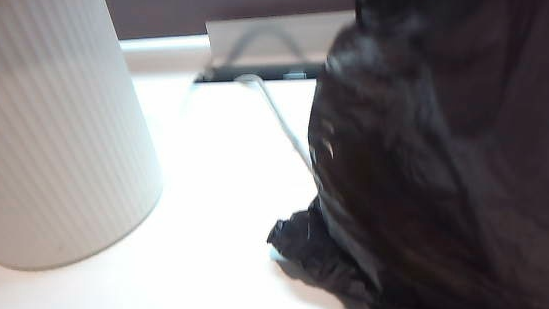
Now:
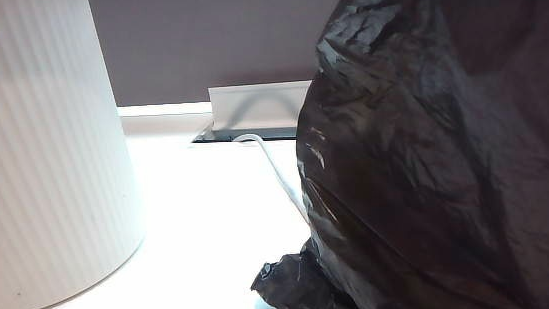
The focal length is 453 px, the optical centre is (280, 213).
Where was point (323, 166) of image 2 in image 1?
[332, 156]
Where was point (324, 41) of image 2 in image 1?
[333, 58]
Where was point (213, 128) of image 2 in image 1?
[213, 65]
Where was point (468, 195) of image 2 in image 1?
[452, 198]
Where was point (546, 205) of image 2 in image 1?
[507, 223]
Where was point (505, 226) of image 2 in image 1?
[478, 228]
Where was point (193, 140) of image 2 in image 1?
[194, 79]
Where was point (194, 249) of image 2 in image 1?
[210, 200]
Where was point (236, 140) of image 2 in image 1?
[237, 80]
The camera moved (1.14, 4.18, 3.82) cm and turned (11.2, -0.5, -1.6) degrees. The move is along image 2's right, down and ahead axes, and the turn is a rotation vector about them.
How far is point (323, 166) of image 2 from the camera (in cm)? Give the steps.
In image 1: (332, 156)
Lens distortion: small
Without the rotation = (332, 156) rotated by (-11.2, 0.5, 1.6) degrees = (336, 246)
Shift in y = 246 - 166 = 80 px
Pixels from centre = 246 - 213 = 33 px
Depth = (focal length * move down - pixels from centre * move ahead) / shift = (453 * 4.18 - 33 * 3.82) / 80 = (1893.54 - 126.06) / 80 = 1767.48 / 80 = 22.1 cm
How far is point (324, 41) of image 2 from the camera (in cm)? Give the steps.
In image 1: (333, 58)
Lens distortion: small
Without the rotation = (333, 58) rotated by (-11.2, 0.5, 1.6) degrees = (337, 153)
Shift in y = 153 - 41 = 112 px
Pixels from centre = 153 - 213 = -60 px
Depth = (focal length * move down - pixels from centre * move ahead) / shift = (453 * 4.18 - (-60) * 3.82) / 112 = (1893.54 - (-229.2)) / 112 = 2122.74 / 112 = 19.0 cm
